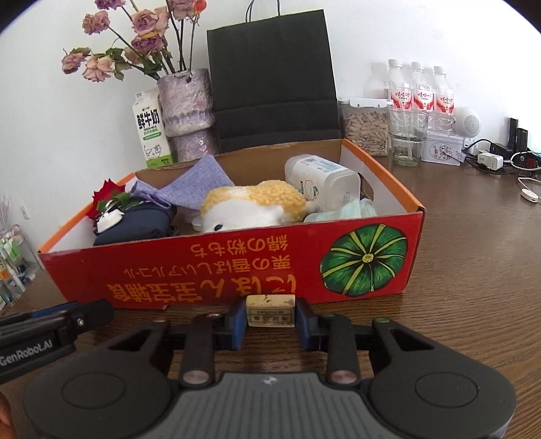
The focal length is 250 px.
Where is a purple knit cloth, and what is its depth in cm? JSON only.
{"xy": [192, 188], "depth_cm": 32.6}
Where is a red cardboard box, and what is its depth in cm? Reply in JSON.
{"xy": [348, 259], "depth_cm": 14.9}
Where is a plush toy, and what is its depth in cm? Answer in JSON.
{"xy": [250, 202], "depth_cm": 19.8}
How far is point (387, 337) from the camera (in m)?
0.07
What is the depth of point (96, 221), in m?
0.24
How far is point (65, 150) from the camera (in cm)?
68.4
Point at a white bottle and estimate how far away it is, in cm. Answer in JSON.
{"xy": [444, 99], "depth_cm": 41.6}
